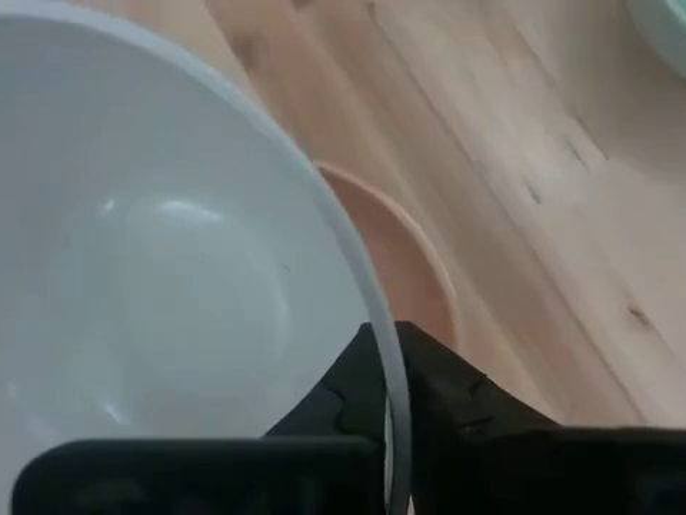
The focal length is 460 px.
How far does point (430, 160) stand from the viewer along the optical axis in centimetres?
24.4

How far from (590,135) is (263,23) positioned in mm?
188

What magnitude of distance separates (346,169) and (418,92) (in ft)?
0.18

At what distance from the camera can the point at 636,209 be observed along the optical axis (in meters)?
0.22

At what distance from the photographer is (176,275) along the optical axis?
140 mm

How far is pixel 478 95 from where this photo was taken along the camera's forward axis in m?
0.24

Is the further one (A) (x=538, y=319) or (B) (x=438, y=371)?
(A) (x=538, y=319)

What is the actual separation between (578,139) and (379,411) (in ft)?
0.69

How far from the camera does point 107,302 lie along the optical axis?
0.14 metres

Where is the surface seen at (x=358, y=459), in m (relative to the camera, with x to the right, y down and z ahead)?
(0.001, 0.015, 0.035)

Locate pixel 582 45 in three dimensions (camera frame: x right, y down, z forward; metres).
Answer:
(0.117, -0.103, 0.226)

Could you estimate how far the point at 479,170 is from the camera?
0.24m

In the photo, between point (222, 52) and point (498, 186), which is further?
point (222, 52)

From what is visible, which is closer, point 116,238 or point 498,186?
point 116,238

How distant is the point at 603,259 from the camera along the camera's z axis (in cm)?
22.4

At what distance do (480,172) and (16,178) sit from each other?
0.646ft

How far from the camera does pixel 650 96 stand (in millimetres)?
218

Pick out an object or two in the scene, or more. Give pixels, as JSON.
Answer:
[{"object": "orange bowl", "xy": [415, 265]}]
